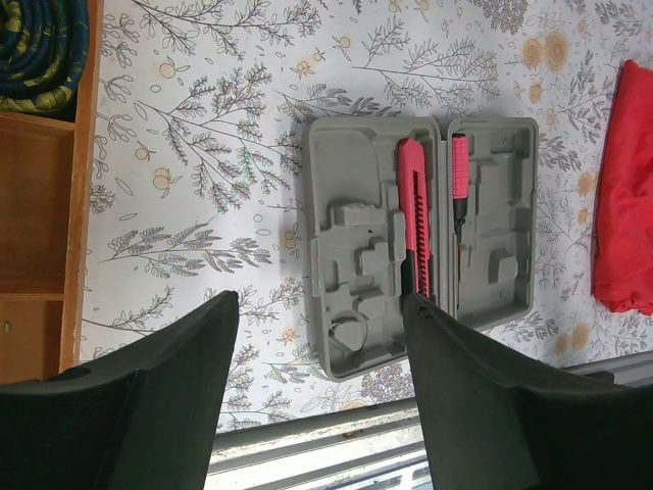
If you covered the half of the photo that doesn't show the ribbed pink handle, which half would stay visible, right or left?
right
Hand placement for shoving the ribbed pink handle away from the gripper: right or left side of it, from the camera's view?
left
